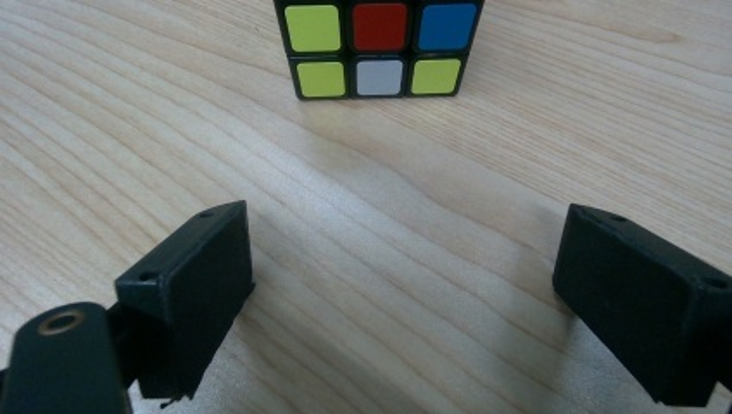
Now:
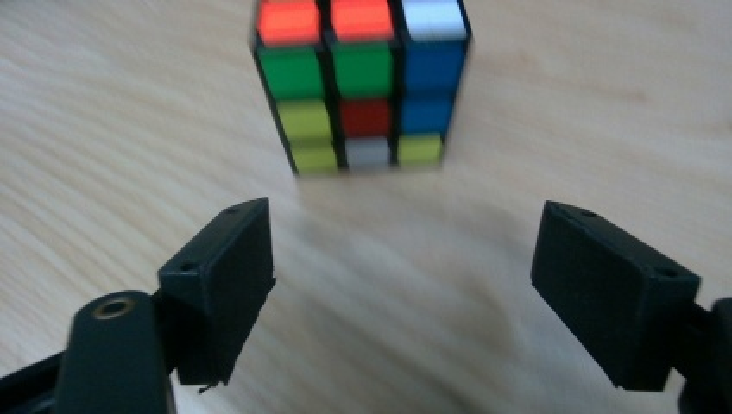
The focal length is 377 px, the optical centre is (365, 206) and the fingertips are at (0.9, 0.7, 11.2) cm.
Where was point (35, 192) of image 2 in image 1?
[21, 109]
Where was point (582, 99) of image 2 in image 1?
[611, 39]
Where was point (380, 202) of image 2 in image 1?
[390, 128]
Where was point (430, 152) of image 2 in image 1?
[447, 82]
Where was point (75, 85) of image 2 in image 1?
[64, 2]
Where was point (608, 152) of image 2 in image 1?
[637, 94]
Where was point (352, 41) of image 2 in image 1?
out of view
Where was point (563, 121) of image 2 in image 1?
[590, 60]
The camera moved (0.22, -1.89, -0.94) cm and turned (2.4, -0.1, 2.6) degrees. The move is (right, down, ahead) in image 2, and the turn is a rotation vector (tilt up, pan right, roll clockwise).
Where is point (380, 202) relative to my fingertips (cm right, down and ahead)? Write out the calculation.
In image 1: (390, 128)
Lens distortion: small
With the camera's turn undone = (390, 128) rotated by (-2.4, 0.1, -2.6) degrees = (387, 143)
Disparity in y = 143 - 202 = -59 px
Pixels from centre = 143 - 206 = -63 px
Depth = (focal length * move down - pixels from centre * move ahead) / disparity = (377 * (-1.89) - (-63) * (-0.94)) / (-59) = (-712.53 - 59.22) / (-59) = -771.75 / (-59) = 13.1 cm
Right of the camera = (x - centre x) * depth / focal length = (380 - 365) * 13.1 / 377 = 0.5 cm
Down from the camera = (y - centre y) * depth / focal length = (202 - 206) * 13.1 / 377 = -0.1 cm
Offset = (right, down, depth) - fingertips = (0.5, -0.1, 13.1) - (0.9, 0.7, 11.2) = (-0.4, -0.8, 1.9) cm
Between the fingers? no
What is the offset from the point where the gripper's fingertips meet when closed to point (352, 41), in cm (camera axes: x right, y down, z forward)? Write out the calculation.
In image 1: out of view, so can't triangulate
Depth by eye: about 9.4 cm
Right of the camera = (x - centre x) * depth / focal length = (352 - 365) * 9.4 / 377 = -0.3 cm
Down from the camera = (y - centre y) * depth / focal length = (41 - 206) * 9.4 / 377 = -4.1 cm
Offset = (right, down, depth) - fingertips = (-0.3, -4.1, 9.4) - (0.9, 0.7, 11.2) = (-1.2, -4.8, -1.8) cm
Between the fingers? no
